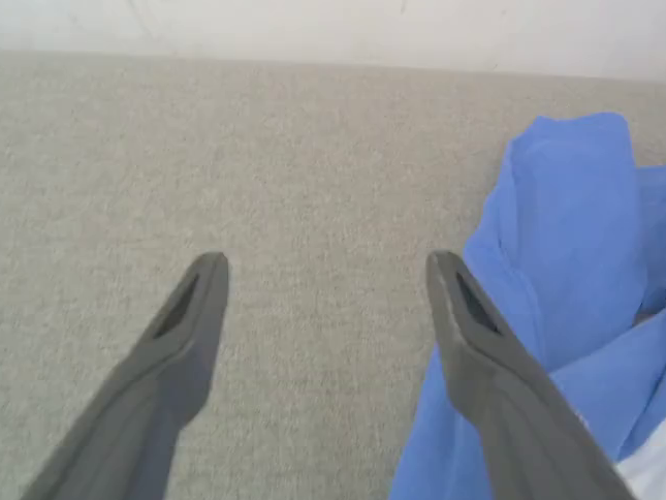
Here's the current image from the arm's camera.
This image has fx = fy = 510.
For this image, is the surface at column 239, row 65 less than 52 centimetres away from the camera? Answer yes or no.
yes
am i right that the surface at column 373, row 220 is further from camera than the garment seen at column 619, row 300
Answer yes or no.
yes
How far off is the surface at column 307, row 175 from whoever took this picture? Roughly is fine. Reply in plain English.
The distance between the lens and the surface at column 307, row 175 is 30 centimetres.
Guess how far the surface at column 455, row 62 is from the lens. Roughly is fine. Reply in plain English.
The camera sees the surface at column 455, row 62 at a depth of 56 centimetres.
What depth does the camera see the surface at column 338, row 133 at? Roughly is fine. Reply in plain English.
The estimated depth of the surface at column 338, row 133 from the camera is 33 centimetres.
